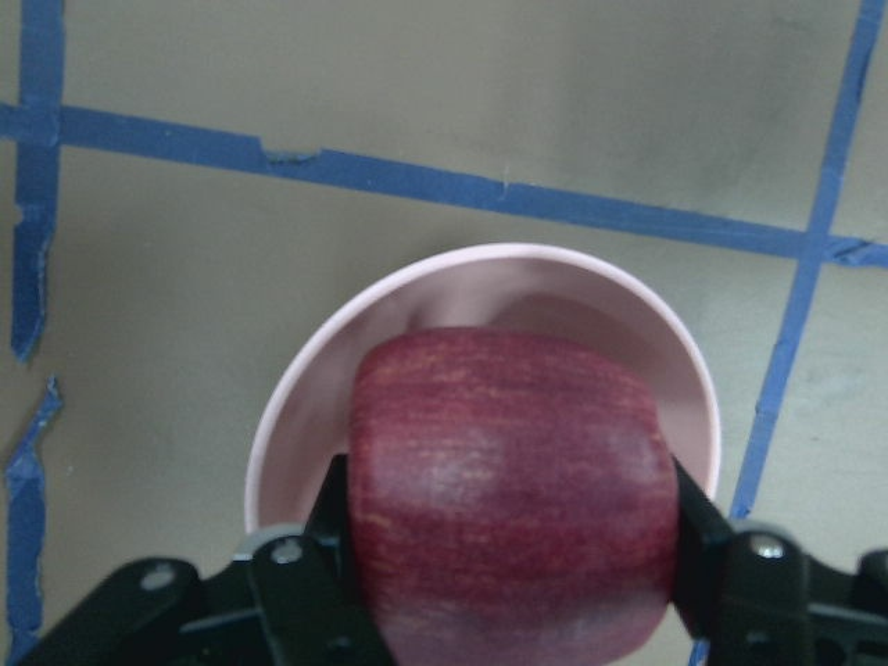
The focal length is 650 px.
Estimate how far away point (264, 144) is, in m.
0.181
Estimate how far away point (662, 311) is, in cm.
16.4
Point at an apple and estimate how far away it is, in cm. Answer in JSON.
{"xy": [514, 489], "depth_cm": 12.2}
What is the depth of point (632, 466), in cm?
12.8
